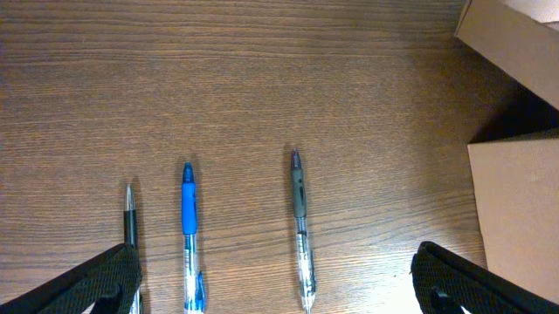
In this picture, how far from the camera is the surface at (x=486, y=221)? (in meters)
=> 0.256 m
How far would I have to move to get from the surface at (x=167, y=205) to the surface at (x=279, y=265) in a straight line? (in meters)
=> 0.107 m
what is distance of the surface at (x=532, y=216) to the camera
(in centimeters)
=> 20.3 cm
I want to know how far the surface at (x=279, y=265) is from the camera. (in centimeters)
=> 24.3 cm
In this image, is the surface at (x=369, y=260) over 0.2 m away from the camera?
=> yes
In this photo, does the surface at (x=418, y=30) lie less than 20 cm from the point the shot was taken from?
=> no
